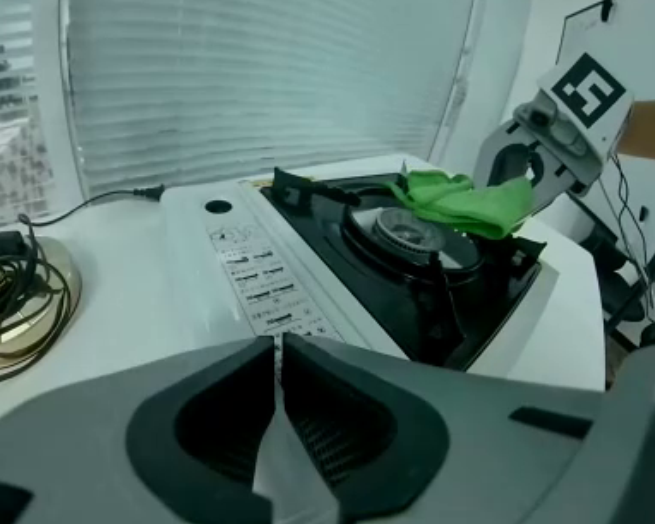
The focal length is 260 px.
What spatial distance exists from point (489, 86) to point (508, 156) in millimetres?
1074

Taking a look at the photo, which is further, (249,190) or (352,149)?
(352,149)

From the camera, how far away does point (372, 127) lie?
24.09 inches

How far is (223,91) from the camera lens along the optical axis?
32.2 cm

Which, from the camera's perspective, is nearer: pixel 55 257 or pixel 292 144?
pixel 55 257

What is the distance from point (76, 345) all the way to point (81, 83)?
1.037 feet

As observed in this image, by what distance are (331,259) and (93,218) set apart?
0.31 meters

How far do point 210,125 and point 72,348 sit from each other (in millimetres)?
358

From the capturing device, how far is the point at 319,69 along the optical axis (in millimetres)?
407

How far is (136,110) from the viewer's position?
0.25 meters

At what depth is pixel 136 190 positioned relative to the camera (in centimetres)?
29.1

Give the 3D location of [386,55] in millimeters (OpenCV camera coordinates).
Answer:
(161, -465, 490)

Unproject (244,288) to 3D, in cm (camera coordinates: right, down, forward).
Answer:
(-4.6, 1.6, 14.1)

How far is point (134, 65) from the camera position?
0.21 m

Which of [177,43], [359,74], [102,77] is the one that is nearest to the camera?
[102,77]

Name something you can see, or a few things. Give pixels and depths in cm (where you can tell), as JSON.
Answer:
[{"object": "cloth", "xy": [462, 197]}, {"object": "control panel", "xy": [256, 271], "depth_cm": 15.3}]

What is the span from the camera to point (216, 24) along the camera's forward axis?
246mm

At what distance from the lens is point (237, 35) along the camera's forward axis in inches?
10.83
